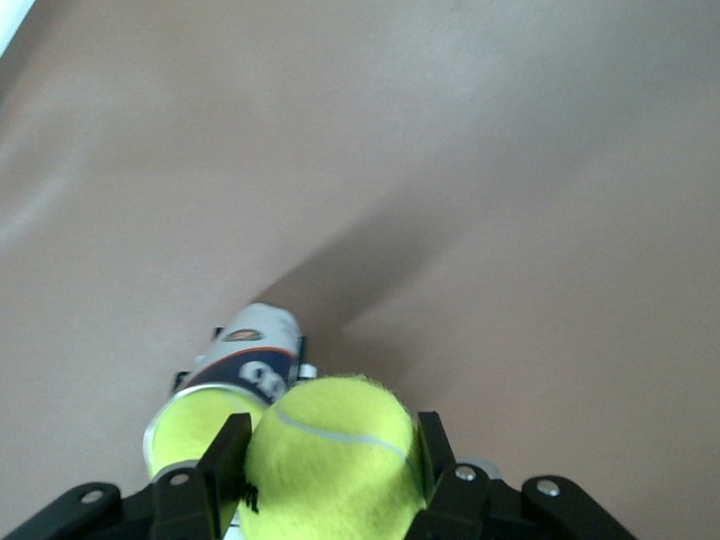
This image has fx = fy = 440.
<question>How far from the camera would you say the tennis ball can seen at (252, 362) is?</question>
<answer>Approx. 294 mm.</answer>
